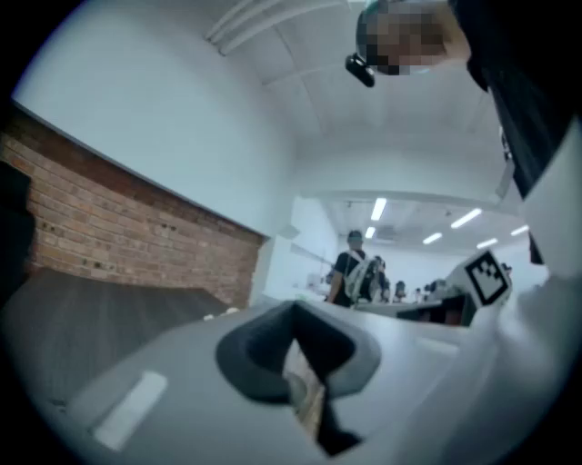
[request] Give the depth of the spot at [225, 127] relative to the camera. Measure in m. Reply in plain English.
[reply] It's roughly 0.91m from the lens.
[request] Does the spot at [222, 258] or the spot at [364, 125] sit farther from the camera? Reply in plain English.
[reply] I'd go with the spot at [364, 125].
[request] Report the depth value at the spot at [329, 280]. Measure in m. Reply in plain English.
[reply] Roughly 3.49m from the viewpoint.
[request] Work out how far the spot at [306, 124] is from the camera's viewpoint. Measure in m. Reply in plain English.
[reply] It's 1.72m away.
